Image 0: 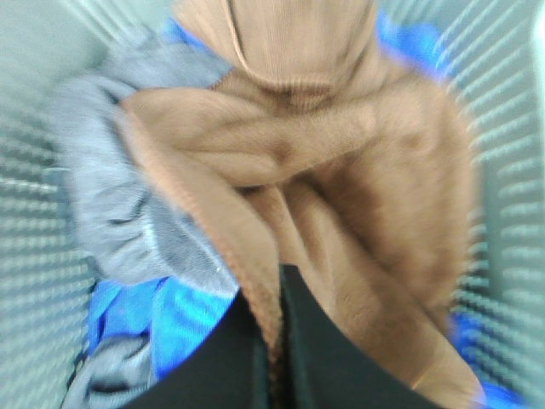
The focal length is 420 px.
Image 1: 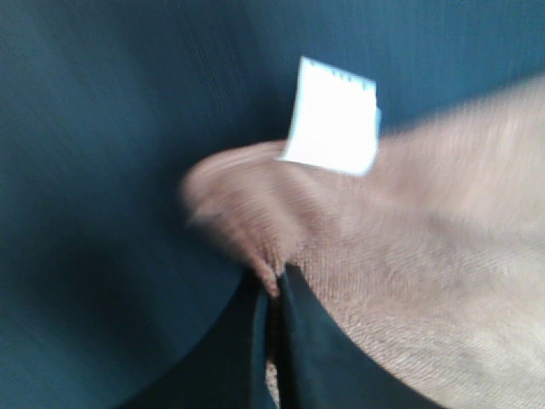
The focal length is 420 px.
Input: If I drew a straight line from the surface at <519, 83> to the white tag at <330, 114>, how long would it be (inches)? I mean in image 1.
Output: about 3 in
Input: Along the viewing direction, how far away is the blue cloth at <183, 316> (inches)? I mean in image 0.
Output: about 11 in
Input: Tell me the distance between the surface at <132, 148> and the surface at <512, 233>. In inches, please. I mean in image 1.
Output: about 6 in
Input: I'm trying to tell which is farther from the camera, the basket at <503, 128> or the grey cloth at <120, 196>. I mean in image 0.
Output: the grey cloth
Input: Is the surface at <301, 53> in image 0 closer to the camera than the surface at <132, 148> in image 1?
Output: no
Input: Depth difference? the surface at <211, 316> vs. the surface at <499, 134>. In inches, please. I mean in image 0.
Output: about 2 in
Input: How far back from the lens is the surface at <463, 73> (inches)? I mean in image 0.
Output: about 10 in
